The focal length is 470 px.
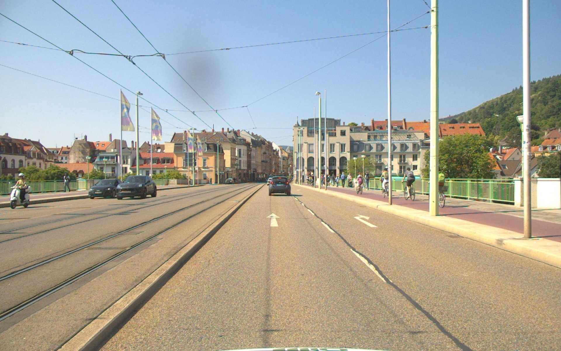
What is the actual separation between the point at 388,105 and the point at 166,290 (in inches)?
698

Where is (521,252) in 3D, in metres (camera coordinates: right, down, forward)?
(4.70, 1.52, 9.38)

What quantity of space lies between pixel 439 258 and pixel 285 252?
9.67 ft

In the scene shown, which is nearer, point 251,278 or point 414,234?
point 251,278

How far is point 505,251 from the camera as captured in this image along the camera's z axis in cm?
956

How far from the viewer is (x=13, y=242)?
1033cm

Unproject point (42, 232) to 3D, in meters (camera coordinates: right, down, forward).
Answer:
(-6.38, 1.48, 12.39)

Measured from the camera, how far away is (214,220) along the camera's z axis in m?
14.9

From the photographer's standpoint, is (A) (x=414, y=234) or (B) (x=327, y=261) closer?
(B) (x=327, y=261)

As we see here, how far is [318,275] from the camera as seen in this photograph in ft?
23.8

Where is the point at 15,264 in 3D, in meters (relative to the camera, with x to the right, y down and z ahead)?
(-4.38, 1.42, 7.67)

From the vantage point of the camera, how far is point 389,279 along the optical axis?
699 cm

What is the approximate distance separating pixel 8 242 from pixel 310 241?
6.64 metres

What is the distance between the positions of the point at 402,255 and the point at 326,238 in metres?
2.68

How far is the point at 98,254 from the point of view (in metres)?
8.68

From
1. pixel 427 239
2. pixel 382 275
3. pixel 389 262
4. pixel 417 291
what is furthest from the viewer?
pixel 427 239

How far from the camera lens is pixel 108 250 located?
30.3 feet

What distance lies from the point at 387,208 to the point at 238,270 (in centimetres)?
1396

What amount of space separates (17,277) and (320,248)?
18.2 ft

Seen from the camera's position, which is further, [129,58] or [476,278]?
[129,58]

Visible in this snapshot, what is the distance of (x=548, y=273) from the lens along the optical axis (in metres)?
7.57

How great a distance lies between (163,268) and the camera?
7.20 metres

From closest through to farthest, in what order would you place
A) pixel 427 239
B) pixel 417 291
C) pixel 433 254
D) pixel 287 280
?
pixel 417 291
pixel 287 280
pixel 433 254
pixel 427 239
